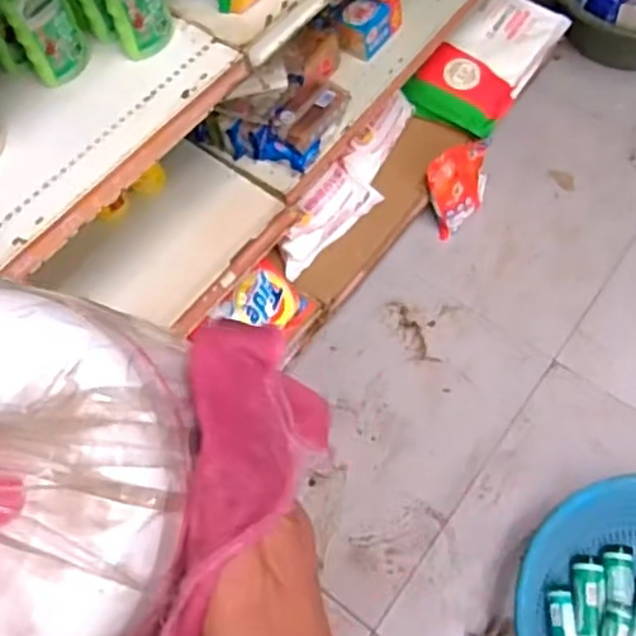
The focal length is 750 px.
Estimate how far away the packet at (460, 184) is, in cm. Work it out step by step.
Endpoints: (455, 144), (449, 238)
True span ≈ 19.9 cm
Span in pixels = √((455 − 449)² + (238 − 144)²) = 94 px
Distance from the camera = focal length × true span / span in pixels = 750 × 19.9 / 94 = 158.8 cm
